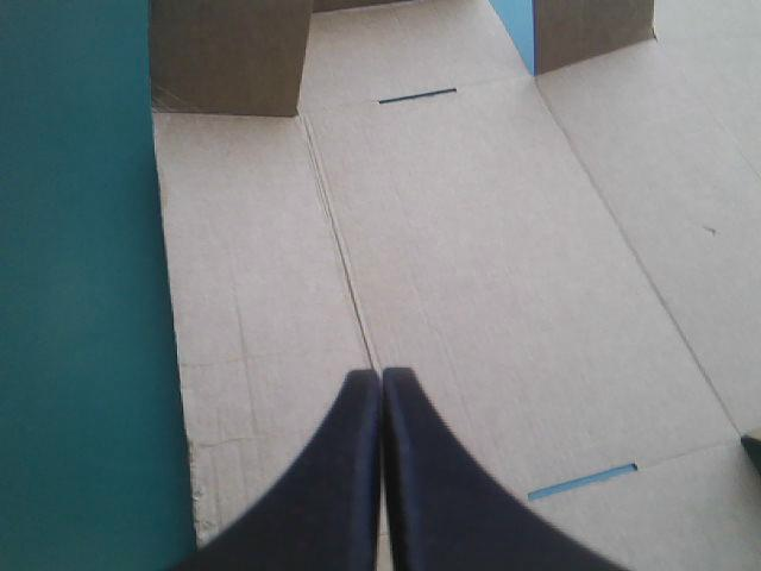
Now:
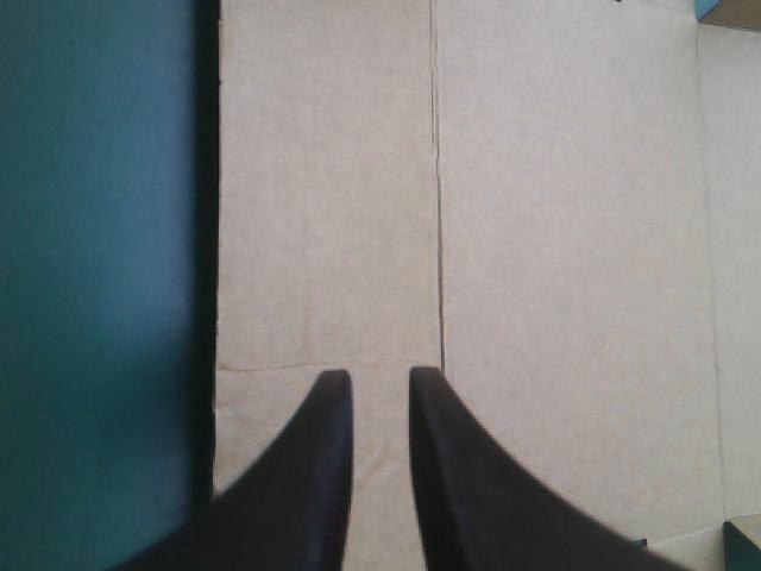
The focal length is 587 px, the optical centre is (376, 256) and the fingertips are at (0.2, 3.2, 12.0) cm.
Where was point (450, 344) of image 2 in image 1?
[370, 334]
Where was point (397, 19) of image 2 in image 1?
[283, 160]
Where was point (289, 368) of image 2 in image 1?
[232, 361]
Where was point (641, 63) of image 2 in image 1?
[488, 118]
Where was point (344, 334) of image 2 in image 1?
[272, 337]
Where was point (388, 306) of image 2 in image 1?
[307, 316]
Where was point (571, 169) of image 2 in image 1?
[445, 199]
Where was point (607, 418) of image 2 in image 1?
[543, 363]
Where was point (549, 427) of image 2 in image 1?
[481, 379]
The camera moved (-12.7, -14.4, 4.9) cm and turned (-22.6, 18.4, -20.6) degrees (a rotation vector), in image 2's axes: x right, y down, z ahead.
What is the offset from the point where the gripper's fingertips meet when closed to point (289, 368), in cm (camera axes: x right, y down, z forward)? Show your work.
Same point in image 1: (232, 361)
Lens distortion: small
Corrected for the turn = (232, 361) rotated by (22.6, -18.4, 20.6) degrees = (12, 19)
Parallax in y = 19 − 368 = -349 px
Pixels from centre = 19 − 256 = -237 px
Depth = (focal length × move down − pixels from centre × move ahead) / parallax = (587 × (-14.4) − (-237) × 4.9) / (-349) = (-8452.8 − (-1161.3)) / (-349) = -7291.5 / (-349) = 20.9 cm
Right of the camera = (x − centre x) × depth / focal length = (289 − 376) × 20.9 / 587 = -3.1 cm
Down from the camera = (y − centre y) × depth / focal length = (368 − 256) × 20.9 / 587 = 4.0 cm
Offset = (right, down, depth) − fingertips = (-3.1, 4.0, 20.9) − (0.2, 3.2, 12.0) = (-3.3, 0.8, 8.9) cm
Between the fingers? no
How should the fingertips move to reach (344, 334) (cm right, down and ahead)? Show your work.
Same point in image 1: (272, 337)
Lens distortion: small
Corrected for the turn = (272, 337) rotated by (22.6, -18.4, 20.6) degrees = (70, 11)
Parallax in y = 11 − 334 = -323 px
Pixels from centre = 11 − 256 = -245 px
Depth = (focal length × move down − pixels from centre × move ahead) / parallax = (587 × (-14.4) − (-245) × 4.9) / (-323) = (-8452.8 − (-1200.5)) / (-323) = -7252.3 / (-323) = 22.5 cm
Right of the camera = (x − centre x) × depth / focal length = (344 − 376) × 22.5 / 587 = -1.2 cm
Down from the camera = (y − centre y) × depth / focal length = (334 − 256) × 22.5 / 587 = 3.0 cm
Offset = (right, down, depth) − fingertips = (-1.2, 3.0, 22.5) − (0.2, 3.2, 12.0) = (-1.4, -0.2, 10.5) cm
Between the fingers? no
